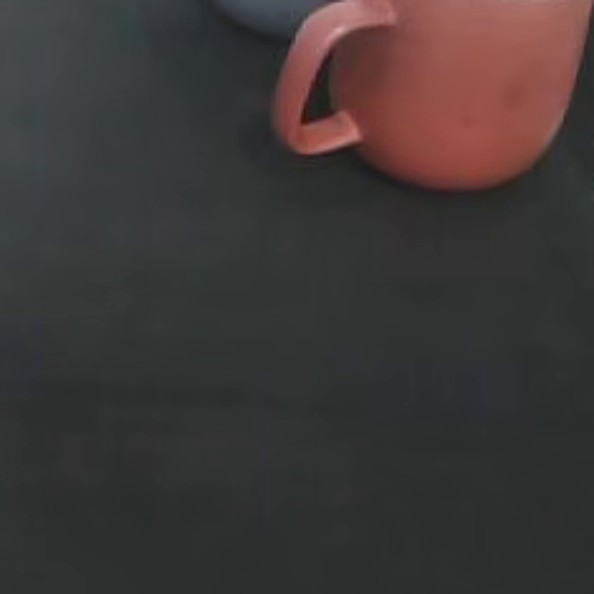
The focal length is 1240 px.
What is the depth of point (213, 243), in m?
0.435
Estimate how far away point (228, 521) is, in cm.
35.5
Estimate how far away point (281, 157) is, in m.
0.471
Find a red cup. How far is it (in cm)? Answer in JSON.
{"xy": [463, 24], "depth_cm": 41.1}
